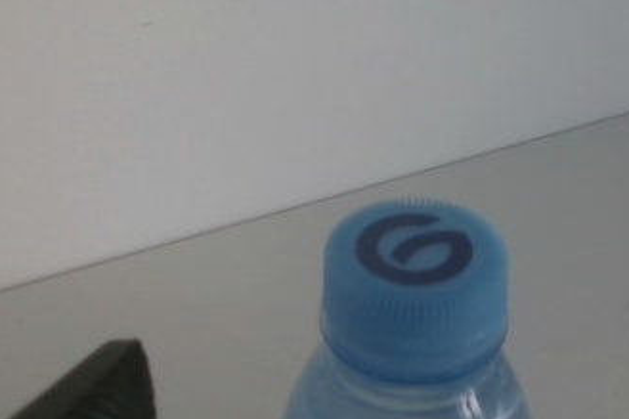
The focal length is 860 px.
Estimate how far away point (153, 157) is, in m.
0.387
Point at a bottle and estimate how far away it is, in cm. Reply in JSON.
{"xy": [413, 372], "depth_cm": 34.7}
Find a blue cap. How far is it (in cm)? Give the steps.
Pixel: (417, 259)
Opposite edges: (324, 291), (505, 291)
Size in pixels = 505 − 324 = 181 px
Physical size ≈ 8.2 cm
Depth = focal length × physical size / size in pixels = 860 × 8.2 / 181 = 39.0 cm
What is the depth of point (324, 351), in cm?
35.6
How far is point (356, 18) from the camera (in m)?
0.403
